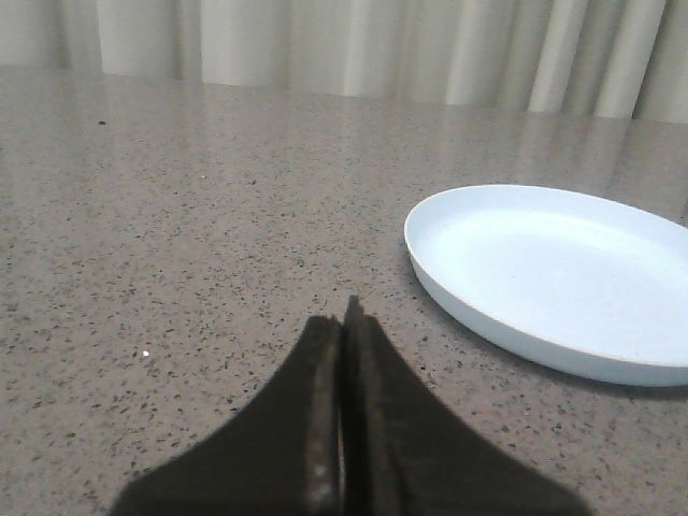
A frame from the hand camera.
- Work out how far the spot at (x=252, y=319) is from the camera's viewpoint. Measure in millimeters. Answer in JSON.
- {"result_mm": 241}
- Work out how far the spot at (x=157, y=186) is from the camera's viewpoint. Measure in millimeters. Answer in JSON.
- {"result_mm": 368}
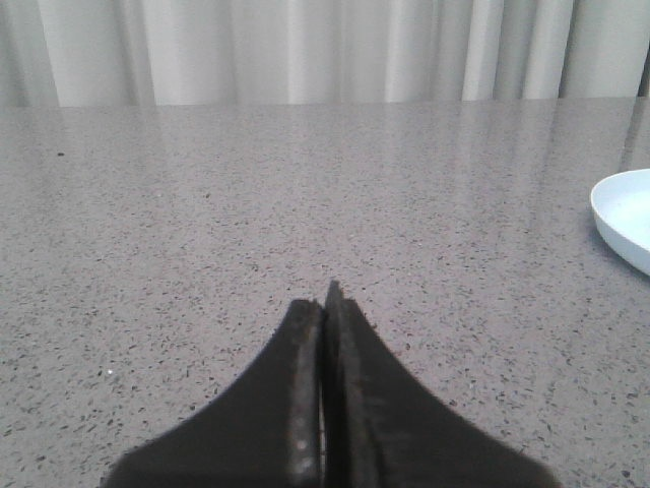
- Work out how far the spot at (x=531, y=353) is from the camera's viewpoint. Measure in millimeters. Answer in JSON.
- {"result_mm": 223}
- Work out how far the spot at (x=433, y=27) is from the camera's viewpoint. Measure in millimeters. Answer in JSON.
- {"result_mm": 671}
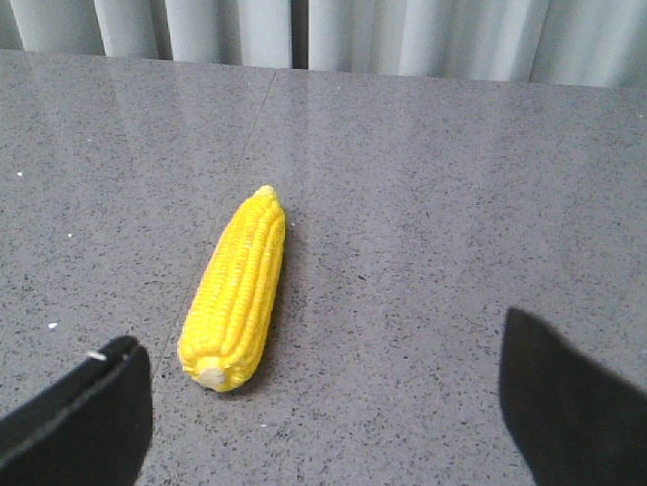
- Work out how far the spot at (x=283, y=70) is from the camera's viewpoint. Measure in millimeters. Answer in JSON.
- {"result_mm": 679}
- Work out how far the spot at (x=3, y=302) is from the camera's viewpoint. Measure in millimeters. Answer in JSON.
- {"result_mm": 380}
